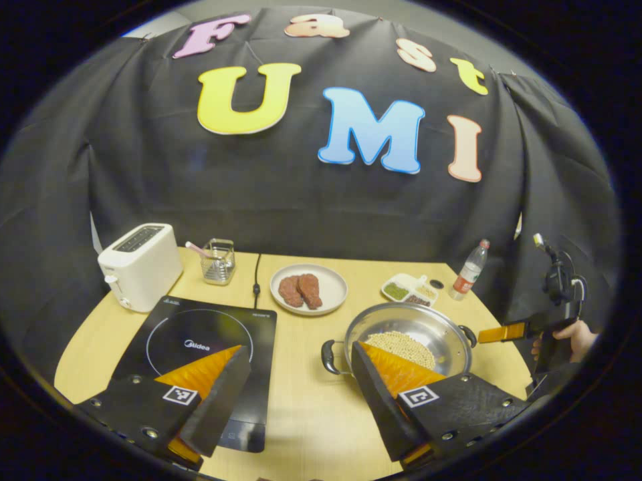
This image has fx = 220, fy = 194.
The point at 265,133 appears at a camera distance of 60 cm.
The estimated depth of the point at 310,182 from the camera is 69 cm.
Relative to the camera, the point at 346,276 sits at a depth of 71 cm.
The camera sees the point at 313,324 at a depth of 48 cm.
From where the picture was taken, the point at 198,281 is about 56 cm away.
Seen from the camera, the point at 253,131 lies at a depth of 59 cm.
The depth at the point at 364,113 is 60 cm.
